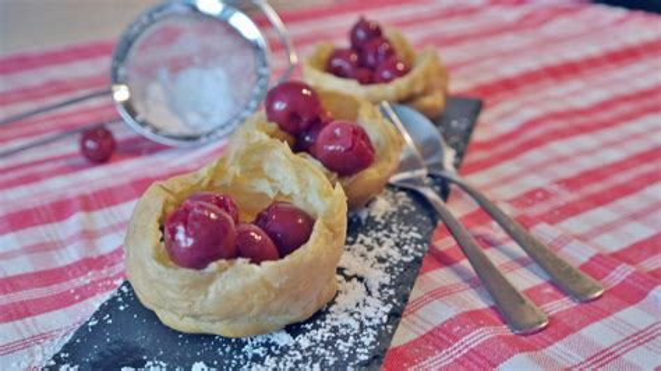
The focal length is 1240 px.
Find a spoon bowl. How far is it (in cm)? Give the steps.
Position in the image: (427, 140)
Edges: (399, 105), (451, 170)
Size in the image = √((451 − 399)² + (170 − 105)²) = 83 px
Real size ≈ 3.3 cm
Depth = focal length × real size ÷ size in the image = 1240 × 3.3 ÷ 83 = 49.3 cm
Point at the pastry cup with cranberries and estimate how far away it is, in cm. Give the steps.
Position in the image: (241, 278)
Edges: (141, 300), (342, 191)
Size in the image = √((342 − 141)² + (300 − 191)²) = 229 px
Real size ≈ 6.9 cm
Depth = focal length × real size ÷ size in the image = 1240 × 6.9 ÷ 229 = 37.4 cm
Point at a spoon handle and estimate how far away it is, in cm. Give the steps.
Position in the image: (536, 248)
Edges: (434, 172), (597, 297)
Size in the image = √((597 − 434)² + (297 − 172)²) = 205 px
Real size ≈ 6.9 cm
Depth = focal length × real size ÷ size in the image = 1240 × 6.9 ÷ 205 = 41.7 cm
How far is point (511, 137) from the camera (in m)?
0.53
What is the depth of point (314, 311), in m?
0.38
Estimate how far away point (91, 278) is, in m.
0.42
